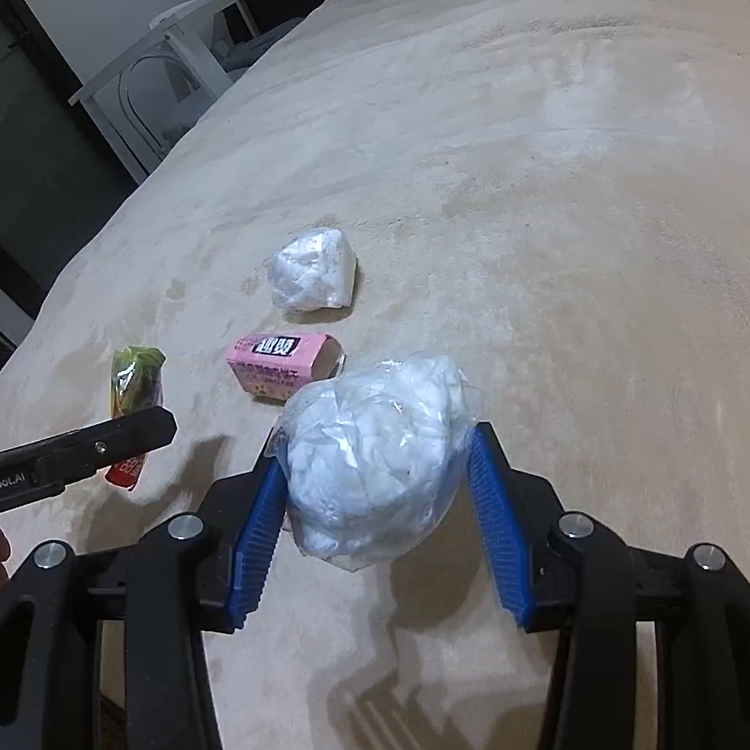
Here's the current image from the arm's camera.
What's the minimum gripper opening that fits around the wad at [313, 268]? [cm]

I'd put it at 5.7 cm.

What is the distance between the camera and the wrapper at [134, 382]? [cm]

Somewhere near 19.9 cm.

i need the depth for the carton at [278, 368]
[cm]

Around 24.1 cm.

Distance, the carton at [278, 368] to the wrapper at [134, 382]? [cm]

Looks like 7.6 cm.

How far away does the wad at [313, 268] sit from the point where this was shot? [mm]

I'd say 274 mm.

